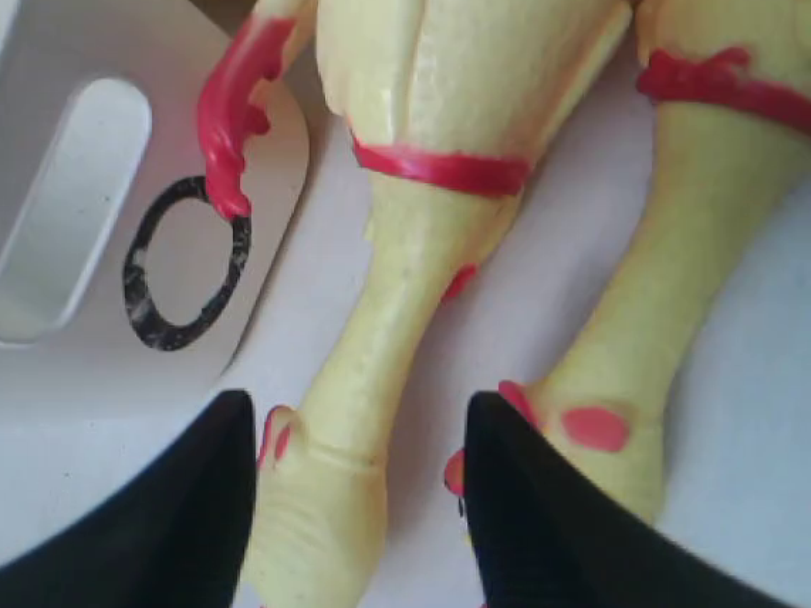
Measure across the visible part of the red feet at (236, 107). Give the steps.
Real span ≈ 6.1 cm
Endpoints: (213, 205), (257, 19)
Span in pixels = √((257 − 213)² + (205 − 19)²) = 191 px
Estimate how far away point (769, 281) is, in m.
0.207
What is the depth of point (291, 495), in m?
0.202
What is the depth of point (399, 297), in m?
0.194
